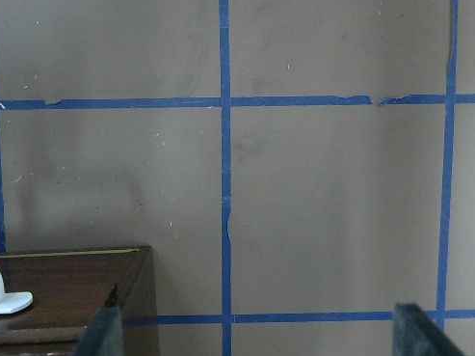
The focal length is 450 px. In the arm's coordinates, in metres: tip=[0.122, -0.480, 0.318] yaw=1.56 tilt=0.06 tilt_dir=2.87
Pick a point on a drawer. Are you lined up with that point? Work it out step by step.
Drawer: at (36, 306)
Where the gripper would land: (230, 194)
Offset right in the image ≈ -0.159 m
Offset up in the image ≈ -0.069 m
Image right, in the arm's axes = (cos(yaw), sin(yaw)) = (cos(1.56), sin(1.56)) = (0.011, 1.000)
Image up, in the arm's axes = (-sin(yaw), cos(yaw)) = (-1.000, 0.011)
Move = offset right × image right + offset up × image up = -0.159 × (0.011, 1.000) + (-0.069) × (-1.000, 0.011) = (0.067, -0.160) m
Target = tip + move = (0.122, -0.480) + (0.067, -0.160) = (0.189, -0.640) m
Distance to move = √(0.067² + (-0.160)²) = 0.173 m
Lined up (within 0.02 m)? 0.173 ≥ 0.02, so no
